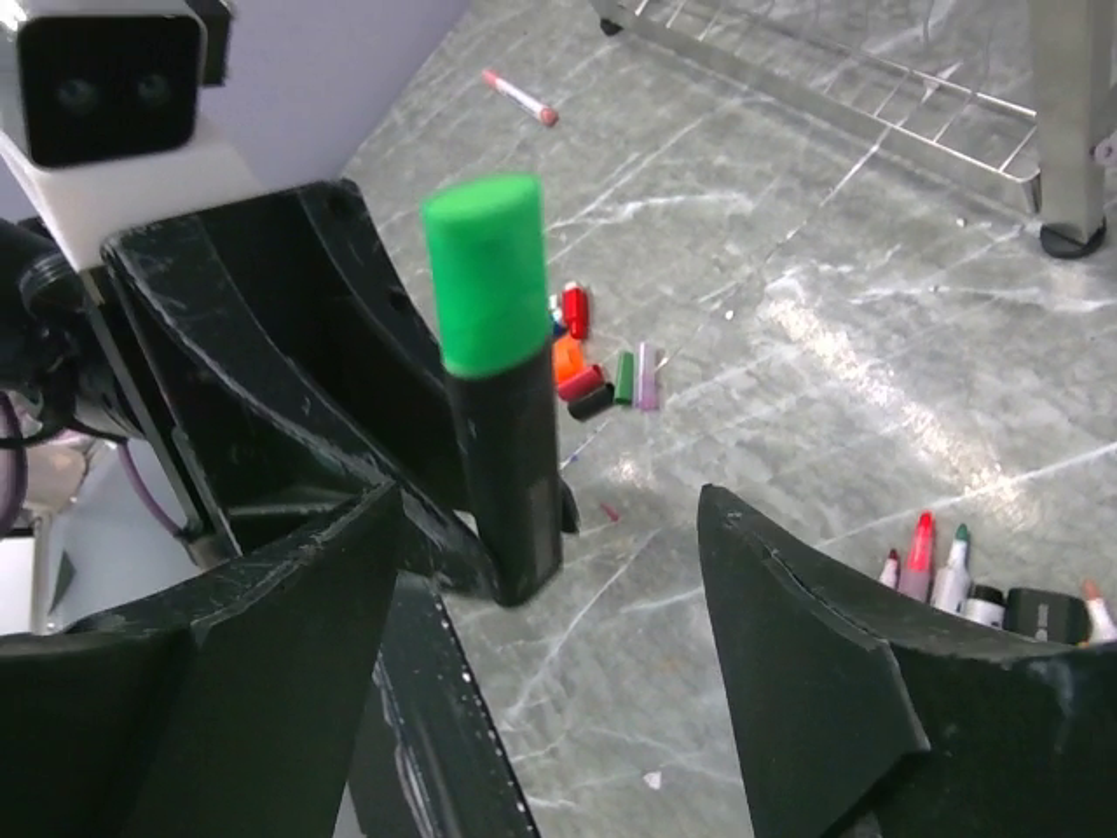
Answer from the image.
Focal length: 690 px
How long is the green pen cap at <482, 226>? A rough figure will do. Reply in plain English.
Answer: Around 4 centimetres, longest side.
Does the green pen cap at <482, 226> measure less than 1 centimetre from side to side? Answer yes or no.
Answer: No
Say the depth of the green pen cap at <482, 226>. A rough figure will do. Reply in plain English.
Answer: That's 12 centimetres.
